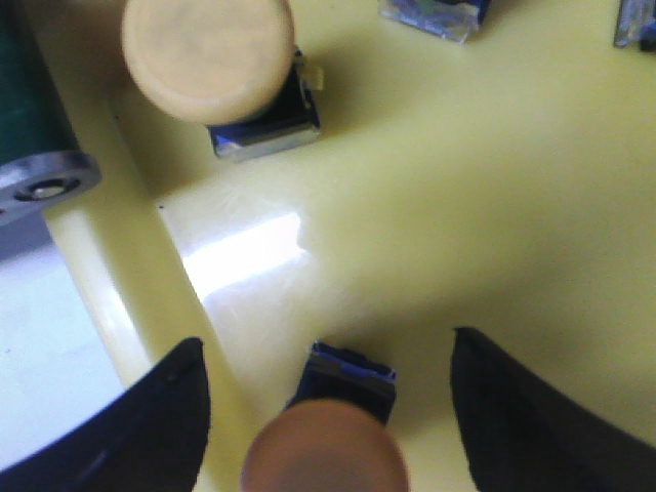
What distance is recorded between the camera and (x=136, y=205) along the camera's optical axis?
0.599ft

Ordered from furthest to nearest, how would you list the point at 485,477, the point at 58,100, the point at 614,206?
1. the point at 614,206
2. the point at 58,100
3. the point at 485,477

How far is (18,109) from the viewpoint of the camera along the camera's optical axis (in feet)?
0.41

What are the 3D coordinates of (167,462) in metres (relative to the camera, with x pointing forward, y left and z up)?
(0.088, 0.027, -0.040)

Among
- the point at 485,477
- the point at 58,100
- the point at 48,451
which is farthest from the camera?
the point at 58,100

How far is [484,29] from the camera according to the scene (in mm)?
185

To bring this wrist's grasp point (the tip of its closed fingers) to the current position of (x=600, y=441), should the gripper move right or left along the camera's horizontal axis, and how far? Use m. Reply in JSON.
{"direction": "right", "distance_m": 0.035}

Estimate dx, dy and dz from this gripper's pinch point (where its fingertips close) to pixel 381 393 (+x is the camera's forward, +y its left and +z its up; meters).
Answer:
(0.031, -0.014, -0.014)

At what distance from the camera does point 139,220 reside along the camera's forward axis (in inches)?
7.10

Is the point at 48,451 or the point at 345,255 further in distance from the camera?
the point at 345,255

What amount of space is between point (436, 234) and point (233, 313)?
8.1 cm

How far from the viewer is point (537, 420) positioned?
7.6 cm

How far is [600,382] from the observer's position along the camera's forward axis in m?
0.18

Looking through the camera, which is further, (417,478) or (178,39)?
(417,478)

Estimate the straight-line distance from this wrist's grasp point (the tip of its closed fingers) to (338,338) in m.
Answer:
0.07

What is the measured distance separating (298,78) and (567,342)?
0.13 m

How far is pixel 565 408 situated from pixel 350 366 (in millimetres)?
91

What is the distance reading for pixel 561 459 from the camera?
0.221ft

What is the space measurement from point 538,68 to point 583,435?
0.15 m

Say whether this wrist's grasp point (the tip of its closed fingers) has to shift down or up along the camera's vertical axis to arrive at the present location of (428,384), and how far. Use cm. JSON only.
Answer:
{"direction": "down", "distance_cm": 2.3}

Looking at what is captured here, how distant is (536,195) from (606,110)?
3.9 centimetres

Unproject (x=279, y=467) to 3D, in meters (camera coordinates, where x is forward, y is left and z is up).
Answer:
(0.111, 0.010, -0.051)

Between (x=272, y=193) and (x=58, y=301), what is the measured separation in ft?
0.30

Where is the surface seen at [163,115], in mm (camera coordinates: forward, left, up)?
(190, 61, 45)

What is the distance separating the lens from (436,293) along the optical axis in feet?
0.60

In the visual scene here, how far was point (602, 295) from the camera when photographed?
0.18m

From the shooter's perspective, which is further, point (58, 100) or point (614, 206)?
point (614, 206)
